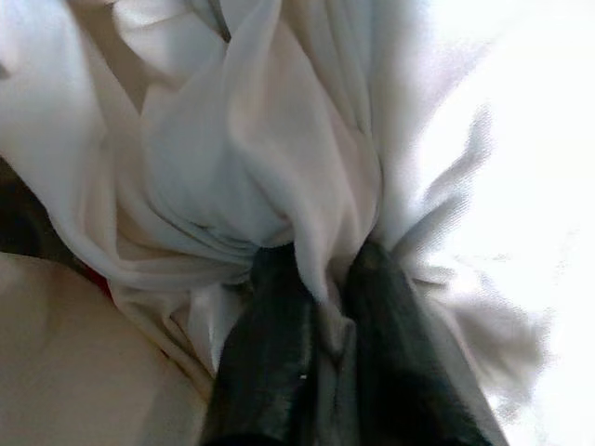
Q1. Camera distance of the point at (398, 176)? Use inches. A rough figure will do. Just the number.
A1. 3

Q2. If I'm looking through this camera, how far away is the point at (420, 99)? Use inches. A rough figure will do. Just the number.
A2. 3

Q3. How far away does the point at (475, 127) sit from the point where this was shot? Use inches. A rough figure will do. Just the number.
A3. 3

